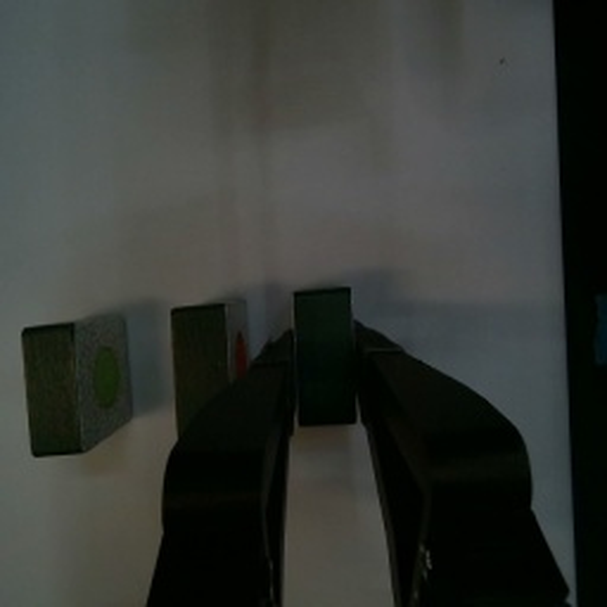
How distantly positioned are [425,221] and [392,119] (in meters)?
0.038

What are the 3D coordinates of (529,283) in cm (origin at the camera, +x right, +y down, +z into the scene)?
(9.7, -0.7, 16.0)

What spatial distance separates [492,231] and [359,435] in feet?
0.292

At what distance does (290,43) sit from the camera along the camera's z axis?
16.6 centimetres

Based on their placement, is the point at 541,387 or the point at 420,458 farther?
the point at 541,387

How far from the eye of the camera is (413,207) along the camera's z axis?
0.545 feet

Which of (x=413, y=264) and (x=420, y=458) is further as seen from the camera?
(x=413, y=264)

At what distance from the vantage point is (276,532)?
0.333 feet

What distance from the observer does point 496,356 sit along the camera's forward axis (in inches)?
6.41

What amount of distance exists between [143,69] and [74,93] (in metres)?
0.034

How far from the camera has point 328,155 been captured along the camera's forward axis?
0.552 feet

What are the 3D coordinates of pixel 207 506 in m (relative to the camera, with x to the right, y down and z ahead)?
(-0.019, 0.029, 0.070)

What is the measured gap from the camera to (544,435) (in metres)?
0.161

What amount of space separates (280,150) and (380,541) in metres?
0.139

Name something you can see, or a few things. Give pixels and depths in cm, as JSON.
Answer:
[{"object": "white board", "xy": [285, 143], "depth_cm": 16.9}]

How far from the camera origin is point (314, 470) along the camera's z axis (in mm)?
166

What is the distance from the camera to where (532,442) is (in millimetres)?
161
